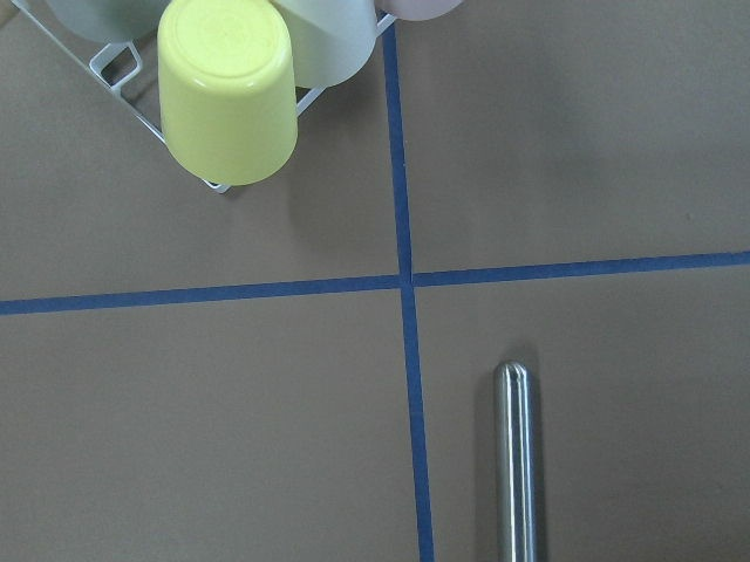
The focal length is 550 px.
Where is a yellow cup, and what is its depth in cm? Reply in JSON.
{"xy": [227, 100], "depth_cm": 24.2}
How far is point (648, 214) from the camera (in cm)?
38.9
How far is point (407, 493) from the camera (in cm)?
37.5
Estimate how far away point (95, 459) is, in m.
0.377
